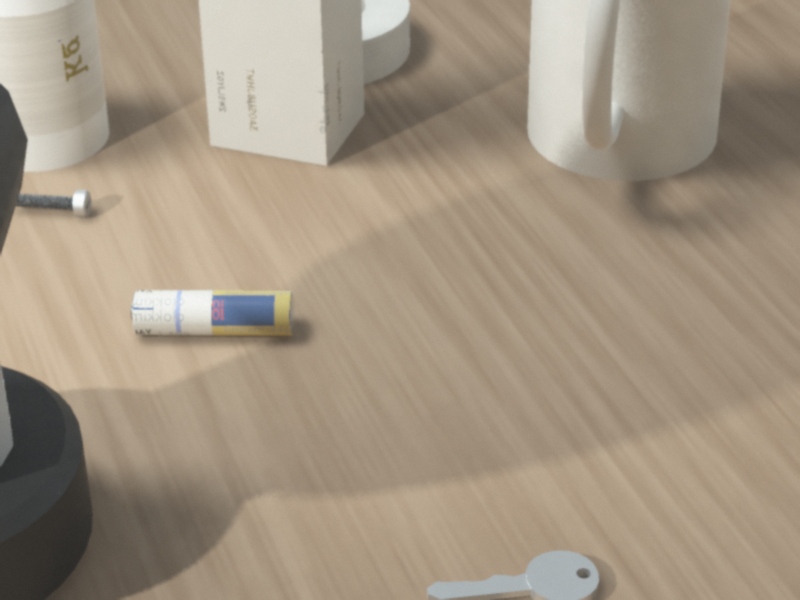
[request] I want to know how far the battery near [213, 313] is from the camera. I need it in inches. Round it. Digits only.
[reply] 23
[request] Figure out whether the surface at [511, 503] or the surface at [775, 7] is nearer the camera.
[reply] surface at [511, 503]
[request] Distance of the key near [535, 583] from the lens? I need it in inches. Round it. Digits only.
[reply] 20
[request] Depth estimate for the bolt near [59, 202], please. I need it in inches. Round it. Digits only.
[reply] 26
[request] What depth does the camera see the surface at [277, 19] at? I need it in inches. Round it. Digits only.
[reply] 26
